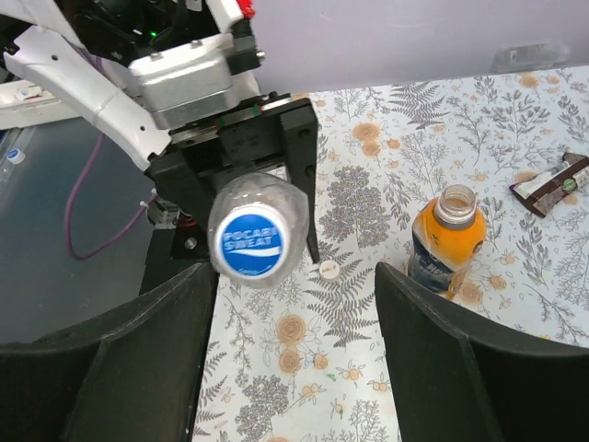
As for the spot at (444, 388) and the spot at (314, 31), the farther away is the spot at (314, 31).
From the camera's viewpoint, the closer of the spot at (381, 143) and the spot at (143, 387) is the spot at (143, 387).
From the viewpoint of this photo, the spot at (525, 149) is 56.3 centimetres away.
